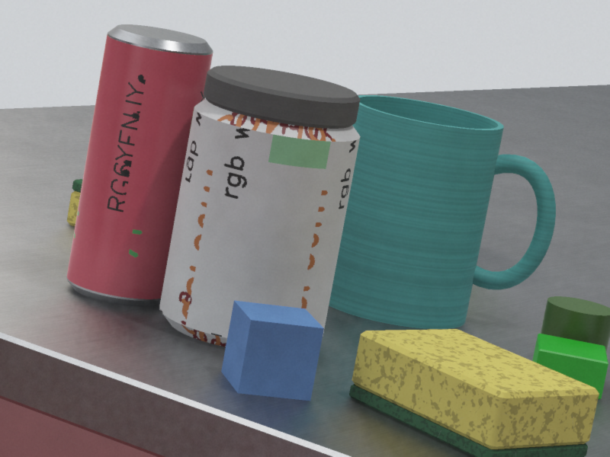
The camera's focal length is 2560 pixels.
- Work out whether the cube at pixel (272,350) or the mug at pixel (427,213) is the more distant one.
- The mug.
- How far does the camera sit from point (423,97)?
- Roughly 2.23 m.
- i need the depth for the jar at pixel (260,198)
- Roughly 1.20 m.
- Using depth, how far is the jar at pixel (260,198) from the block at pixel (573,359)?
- Roughly 0.18 m.
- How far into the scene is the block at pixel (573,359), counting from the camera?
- Roughly 1.25 m.
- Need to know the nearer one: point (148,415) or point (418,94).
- Point (148,415).
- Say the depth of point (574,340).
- Roughly 1.28 m.
